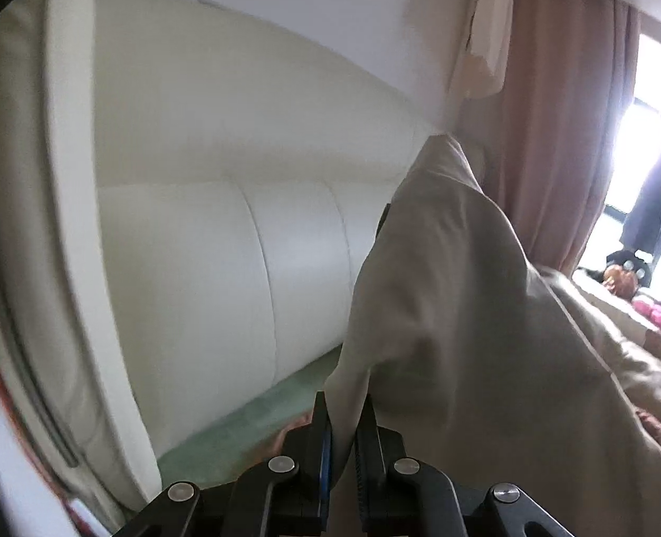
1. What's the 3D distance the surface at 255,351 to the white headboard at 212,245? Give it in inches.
~6.7 inches.
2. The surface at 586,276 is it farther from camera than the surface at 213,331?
Yes.
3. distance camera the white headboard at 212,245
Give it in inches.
~15.2 inches.
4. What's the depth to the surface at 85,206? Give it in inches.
~8.5 inches.
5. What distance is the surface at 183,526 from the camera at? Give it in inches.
~1.8 inches.
